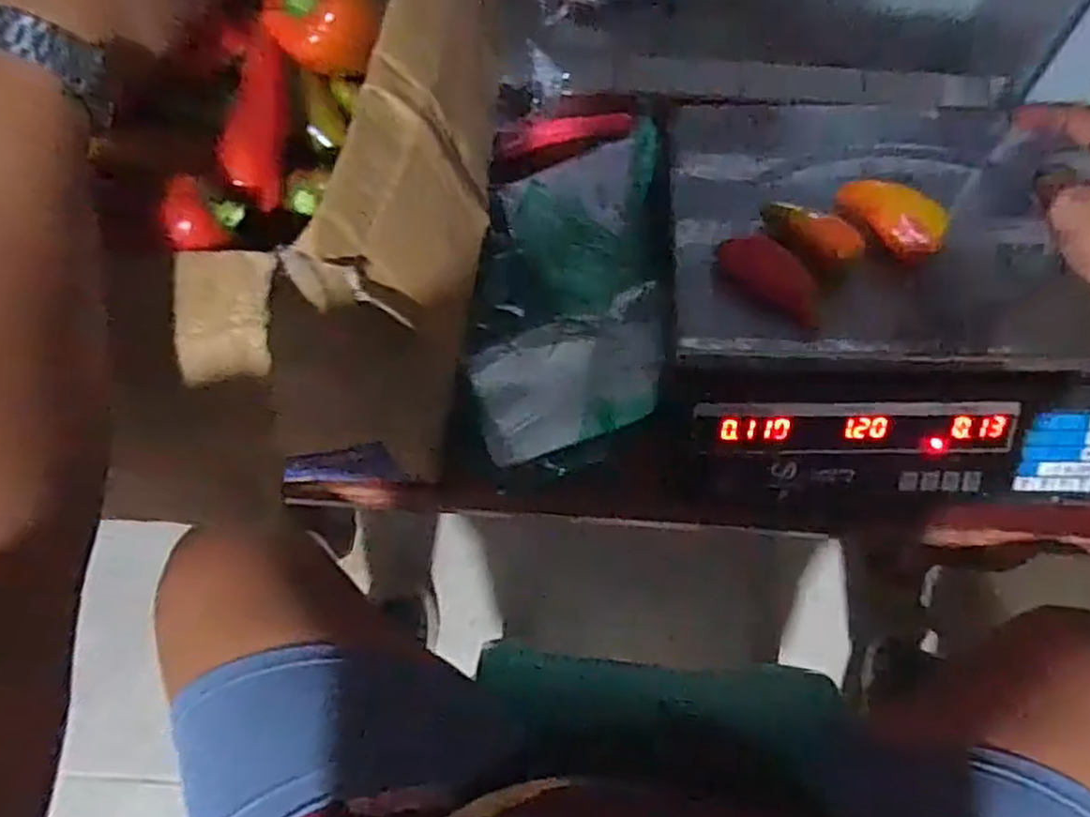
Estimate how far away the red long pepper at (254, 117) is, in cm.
33.9
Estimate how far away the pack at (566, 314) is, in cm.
63.5
